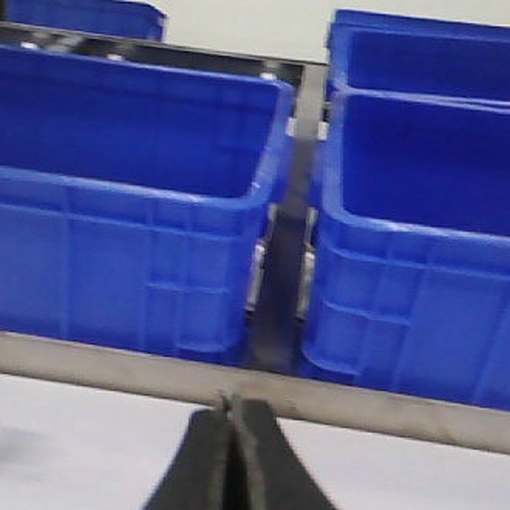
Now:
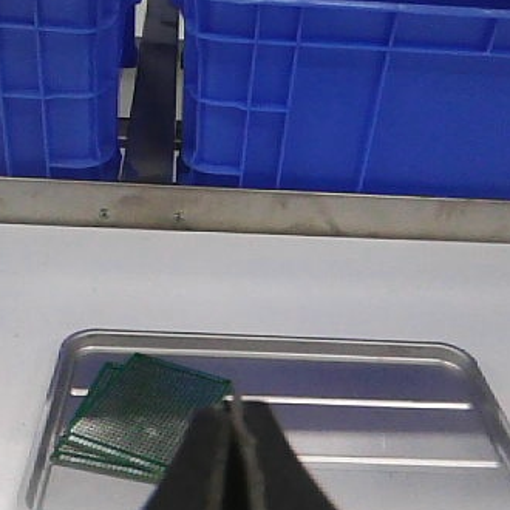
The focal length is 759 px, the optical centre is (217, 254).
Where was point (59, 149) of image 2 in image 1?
[189, 331]
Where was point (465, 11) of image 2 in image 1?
out of view
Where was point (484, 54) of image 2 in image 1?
out of view
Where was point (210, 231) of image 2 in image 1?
[323, 423]
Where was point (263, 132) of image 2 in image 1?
[384, 338]
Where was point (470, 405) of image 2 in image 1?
out of view
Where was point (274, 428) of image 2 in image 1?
on the gripper
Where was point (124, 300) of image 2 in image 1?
hidden
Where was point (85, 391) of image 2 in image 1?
out of view
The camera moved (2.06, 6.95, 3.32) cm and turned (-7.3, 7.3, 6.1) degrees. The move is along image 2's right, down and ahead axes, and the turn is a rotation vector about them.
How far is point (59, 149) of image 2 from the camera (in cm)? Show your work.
Match in image 1: (189, 331)
Lens distortion: small
Corrected for the turn = (189, 331) rotated by (7.3, -7.3, -6.1) degrees = (95, 242)
Parallax in y = 242 - 149 = 93 px
Pixels from centre = 242 - 254 = -12 px
Depth = (focal length × move down - pixels from centre × move ahead) / parallax = (759 × 6.95 - (-12) × 3.32) / 93 = (5275.05 - (-39.84)) / 93 = 5314.89 / 93 = 57.1 cm
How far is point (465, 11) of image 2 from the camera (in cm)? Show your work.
Match in image 1: out of view, so can't triangulate
Estimated depth ≈ 50.8 cm
